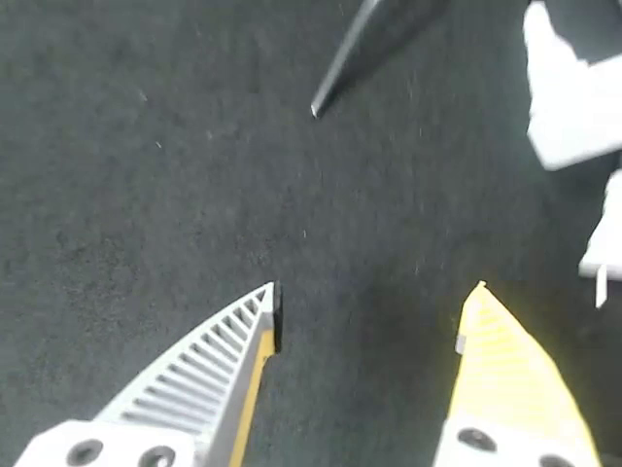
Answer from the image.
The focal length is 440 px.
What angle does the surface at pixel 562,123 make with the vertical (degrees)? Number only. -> 16
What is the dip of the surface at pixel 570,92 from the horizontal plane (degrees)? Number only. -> 35
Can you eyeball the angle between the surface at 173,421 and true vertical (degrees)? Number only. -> 30
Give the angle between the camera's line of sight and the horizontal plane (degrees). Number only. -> 80
